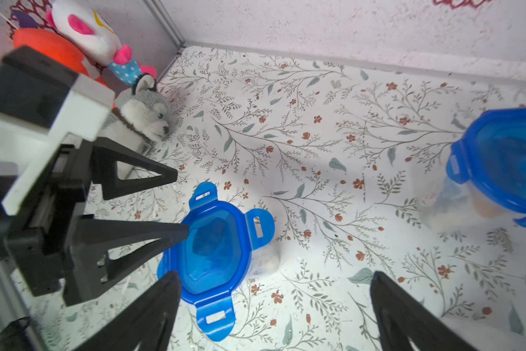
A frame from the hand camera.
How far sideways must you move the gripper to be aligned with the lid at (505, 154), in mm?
right: 194 millimetres
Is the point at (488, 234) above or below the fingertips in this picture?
above
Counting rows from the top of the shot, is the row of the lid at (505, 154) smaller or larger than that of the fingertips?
smaller
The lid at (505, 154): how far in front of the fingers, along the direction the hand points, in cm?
9.4 centimetres
